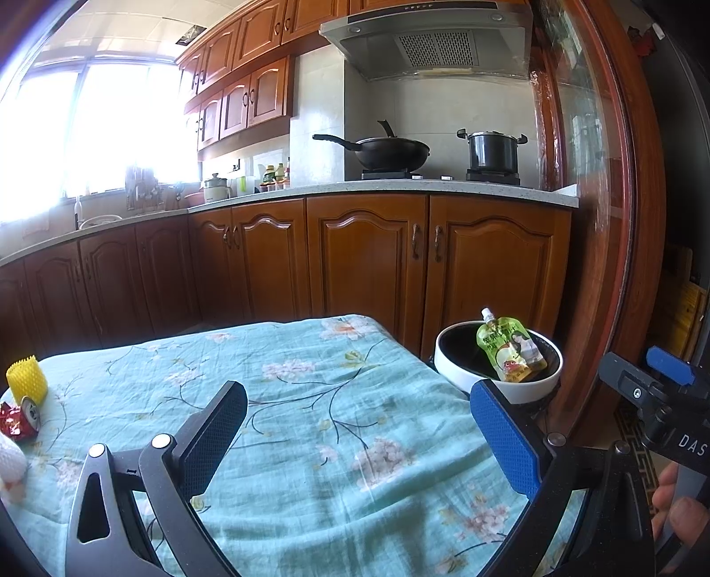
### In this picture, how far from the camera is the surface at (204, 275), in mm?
1378 millimetres

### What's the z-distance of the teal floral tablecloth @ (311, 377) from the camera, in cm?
34.9 centimetres

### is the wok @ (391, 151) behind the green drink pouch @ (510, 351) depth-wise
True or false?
true

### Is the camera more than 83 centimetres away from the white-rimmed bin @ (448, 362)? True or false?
false

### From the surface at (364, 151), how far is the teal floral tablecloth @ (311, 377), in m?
0.948 metres

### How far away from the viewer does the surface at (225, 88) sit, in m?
1.247 metres

